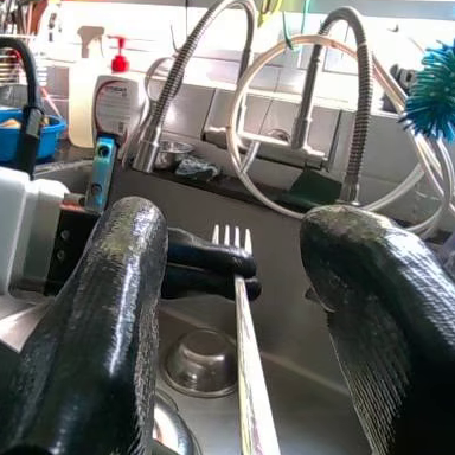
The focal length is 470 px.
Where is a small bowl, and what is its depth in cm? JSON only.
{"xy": [202, 361], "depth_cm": 62.8}
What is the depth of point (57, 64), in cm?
85.6
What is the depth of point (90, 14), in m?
0.846
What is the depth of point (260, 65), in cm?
62.5
